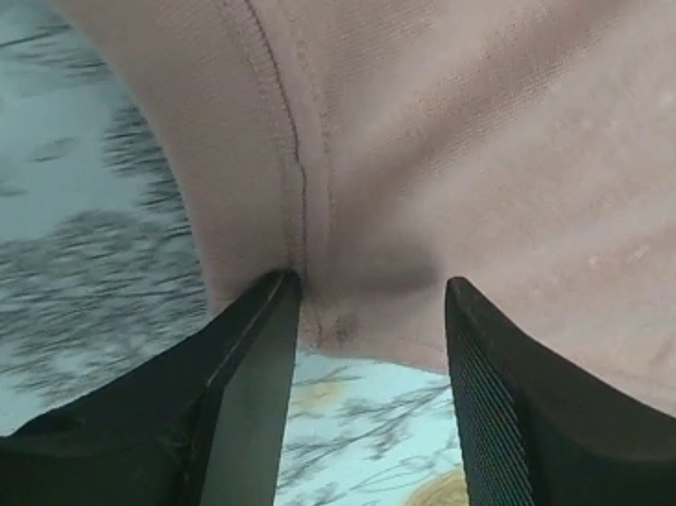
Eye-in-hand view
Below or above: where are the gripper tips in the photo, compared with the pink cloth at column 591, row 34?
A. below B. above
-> A
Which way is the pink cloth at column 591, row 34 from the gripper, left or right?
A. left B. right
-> B
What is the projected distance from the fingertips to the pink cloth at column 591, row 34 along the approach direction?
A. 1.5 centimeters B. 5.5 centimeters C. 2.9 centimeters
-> C
